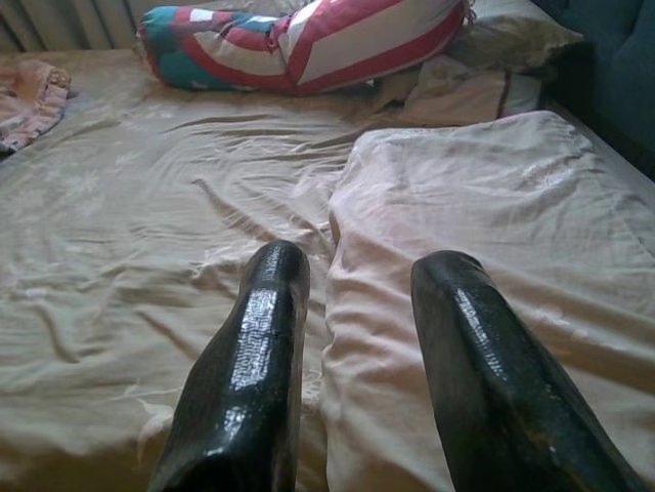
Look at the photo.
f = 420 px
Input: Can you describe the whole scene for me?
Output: A bed is covered with a wrinkled, cream-coloured sheet, and a pale pinkish fabric-covered shape lies on the right. A long cushion in red, white and teal lies across the far side near a pillow, with some pink patterned cloth at the left edge and curtains behind. Two glossy black gripper fingers stick up from the bottom of the view.
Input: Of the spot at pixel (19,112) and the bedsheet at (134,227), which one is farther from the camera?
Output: That's the spot at pixel (19,112).
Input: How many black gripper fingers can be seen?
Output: Two
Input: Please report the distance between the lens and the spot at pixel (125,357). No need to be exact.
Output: It's about 45 cm away.
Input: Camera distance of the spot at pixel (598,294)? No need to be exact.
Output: Maybe 34 cm.
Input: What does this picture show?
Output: Two dark, shiny gripper fingers reach out over a bed with rumpled pale sheets and a colourful bolster-like cushion at the far side.
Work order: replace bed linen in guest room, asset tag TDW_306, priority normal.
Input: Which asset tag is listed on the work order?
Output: TDW_306
